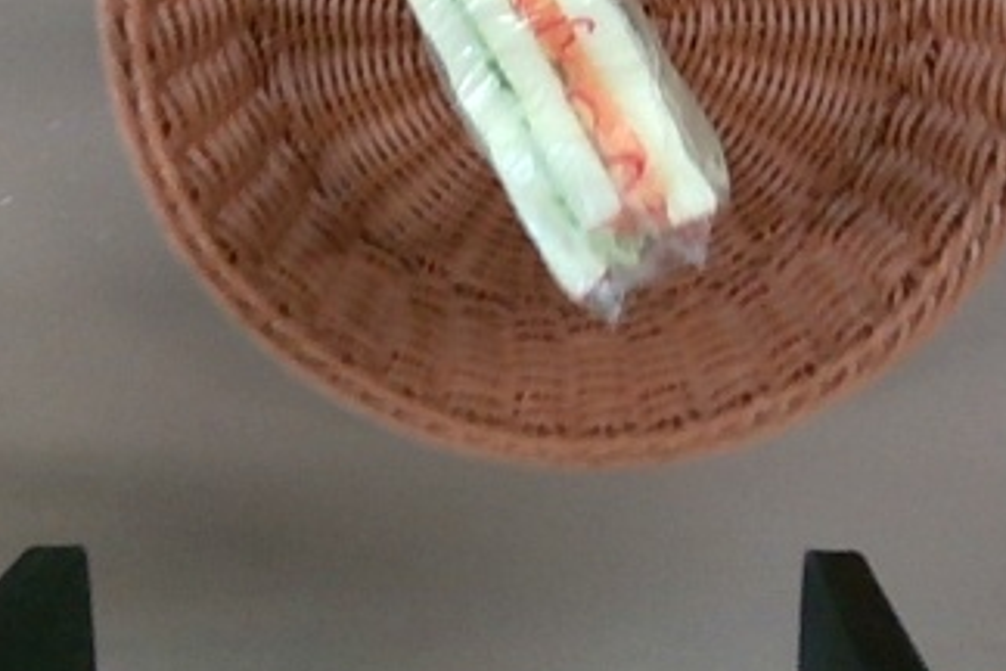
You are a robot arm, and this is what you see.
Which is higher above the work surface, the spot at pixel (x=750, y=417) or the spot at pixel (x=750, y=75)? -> the spot at pixel (x=750, y=417)
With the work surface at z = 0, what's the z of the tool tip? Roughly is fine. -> ~270 mm
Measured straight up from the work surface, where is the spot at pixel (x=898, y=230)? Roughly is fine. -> ~38 mm
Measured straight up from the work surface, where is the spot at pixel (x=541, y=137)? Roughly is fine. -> ~111 mm
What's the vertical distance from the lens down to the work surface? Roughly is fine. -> ~407 mm
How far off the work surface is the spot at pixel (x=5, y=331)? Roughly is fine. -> ~0 mm
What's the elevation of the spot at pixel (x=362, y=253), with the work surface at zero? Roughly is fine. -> ~16 mm
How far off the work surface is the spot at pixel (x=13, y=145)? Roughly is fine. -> ~0 mm
